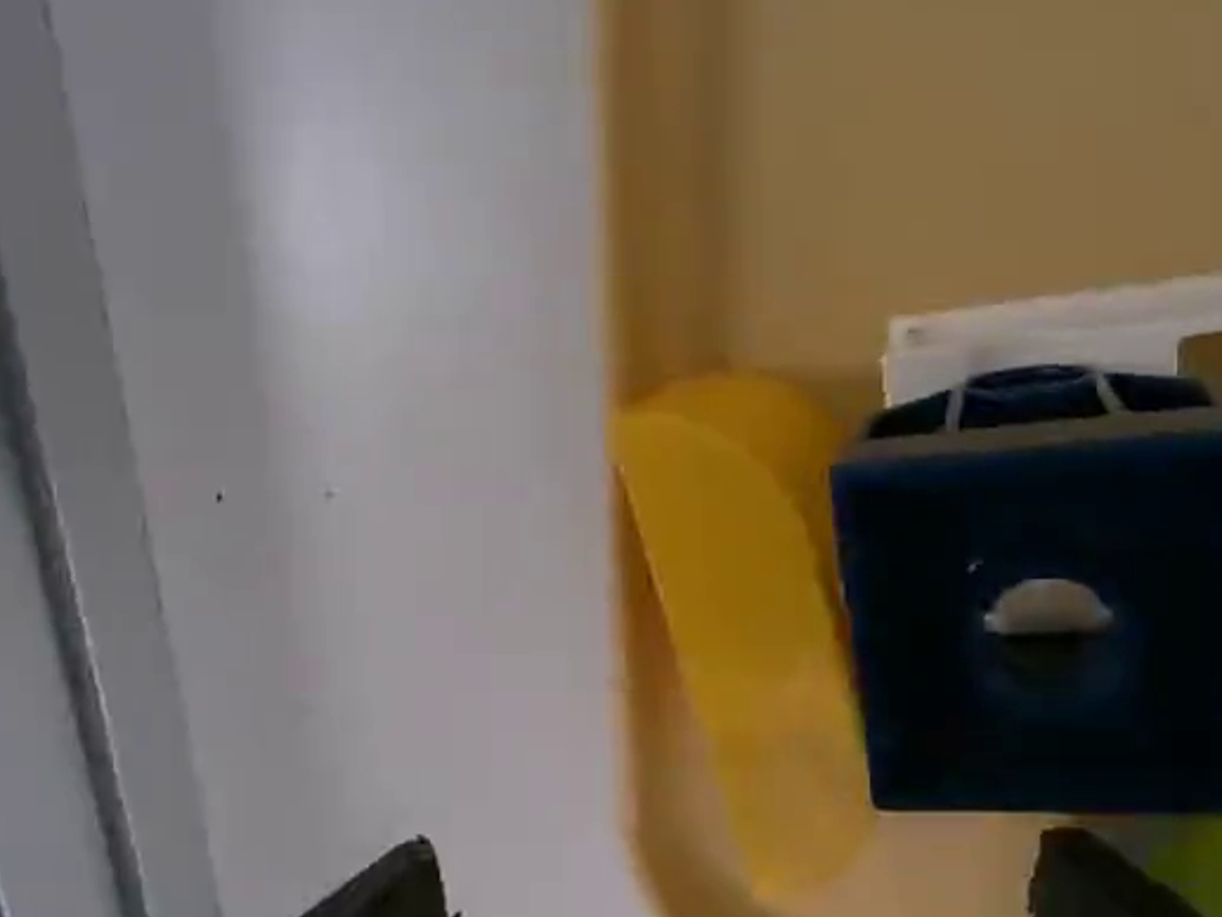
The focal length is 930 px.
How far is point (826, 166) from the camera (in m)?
0.117
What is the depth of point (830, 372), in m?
0.125
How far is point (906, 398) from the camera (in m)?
0.115
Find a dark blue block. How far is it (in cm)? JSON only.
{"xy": [1062, 625], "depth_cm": 9.7}
